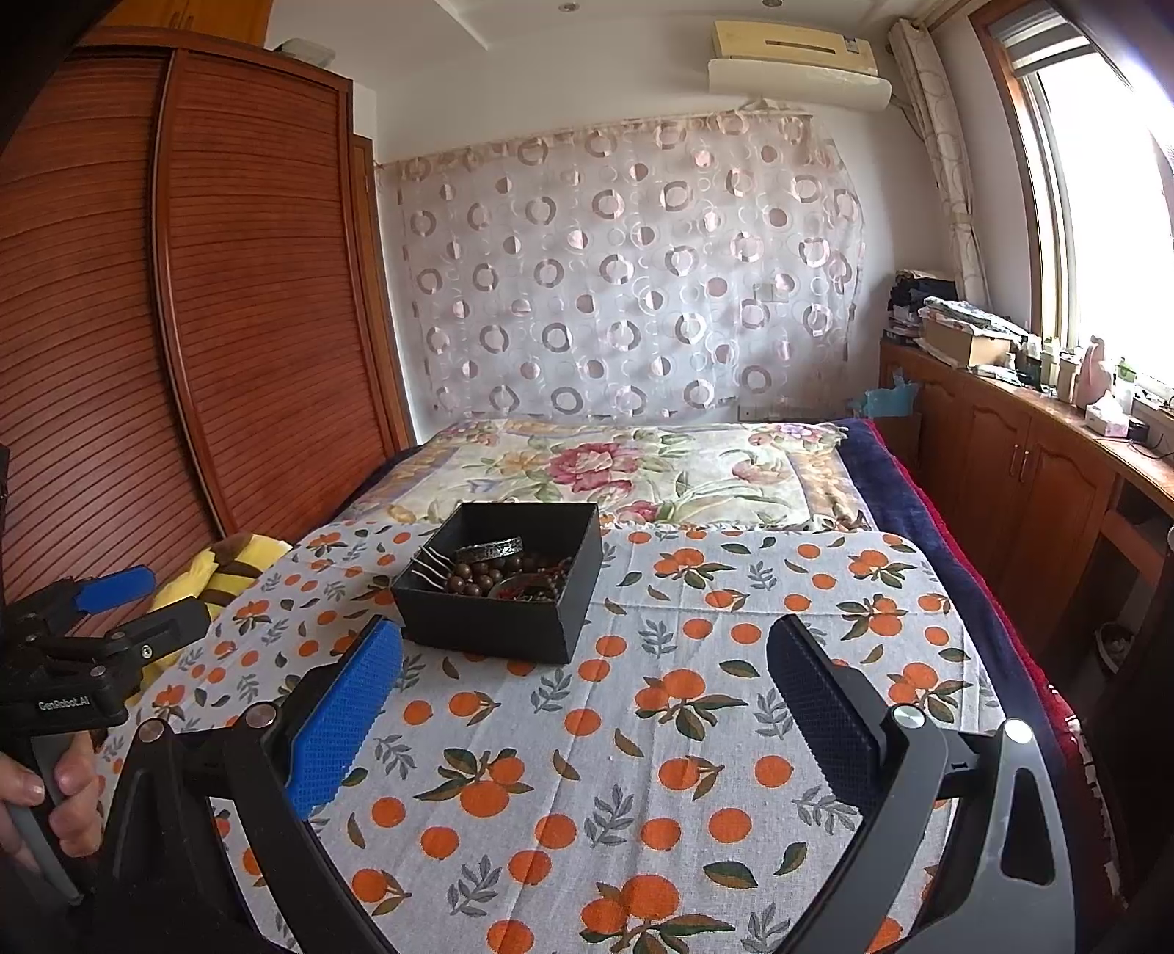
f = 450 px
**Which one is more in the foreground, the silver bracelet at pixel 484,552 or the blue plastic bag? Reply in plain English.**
Going with the silver bracelet.

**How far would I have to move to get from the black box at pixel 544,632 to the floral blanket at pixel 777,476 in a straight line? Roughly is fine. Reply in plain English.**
They're about 96cm apart.

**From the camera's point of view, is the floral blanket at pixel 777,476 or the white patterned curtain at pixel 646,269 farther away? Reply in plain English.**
The white patterned curtain is farther.

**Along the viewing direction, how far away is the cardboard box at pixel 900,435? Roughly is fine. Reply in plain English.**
That's 151cm.

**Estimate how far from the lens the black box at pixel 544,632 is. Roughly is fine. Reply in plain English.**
That's 27cm.

